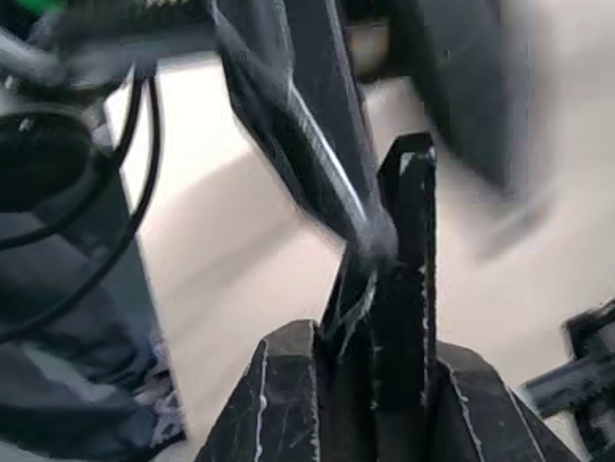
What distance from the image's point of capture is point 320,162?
0.083 m

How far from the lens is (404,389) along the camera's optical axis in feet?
0.245

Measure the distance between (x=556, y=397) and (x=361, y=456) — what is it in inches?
4.07

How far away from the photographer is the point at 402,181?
7.4cm

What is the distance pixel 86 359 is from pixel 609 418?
97.6 cm

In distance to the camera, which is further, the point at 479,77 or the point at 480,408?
the point at 479,77

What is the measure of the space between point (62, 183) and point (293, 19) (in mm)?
225

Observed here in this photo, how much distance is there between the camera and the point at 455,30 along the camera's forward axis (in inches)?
3.90

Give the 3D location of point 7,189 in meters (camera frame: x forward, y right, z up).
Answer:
(0.275, -0.130, 0.017)

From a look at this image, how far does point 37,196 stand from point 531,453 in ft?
0.891

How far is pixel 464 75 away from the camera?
0.098 metres

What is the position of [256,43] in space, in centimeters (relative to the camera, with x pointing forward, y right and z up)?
(9.3, -0.7, 2.7)

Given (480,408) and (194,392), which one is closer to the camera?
(480,408)

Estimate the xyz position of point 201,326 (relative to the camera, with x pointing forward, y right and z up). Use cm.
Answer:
(33.7, -5.7, -5.2)

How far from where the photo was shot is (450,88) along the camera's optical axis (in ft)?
0.319

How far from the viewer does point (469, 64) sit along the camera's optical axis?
0.098 m

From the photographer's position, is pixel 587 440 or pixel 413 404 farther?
pixel 587 440

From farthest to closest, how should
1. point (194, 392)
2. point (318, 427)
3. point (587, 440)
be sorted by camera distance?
1. point (194, 392)
2. point (587, 440)
3. point (318, 427)

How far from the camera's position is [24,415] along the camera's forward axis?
0.879 m

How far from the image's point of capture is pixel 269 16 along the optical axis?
92 millimetres

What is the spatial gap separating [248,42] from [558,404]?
0.416ft

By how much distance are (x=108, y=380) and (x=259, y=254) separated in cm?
81.0

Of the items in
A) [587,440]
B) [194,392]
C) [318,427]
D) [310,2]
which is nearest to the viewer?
[318,427]
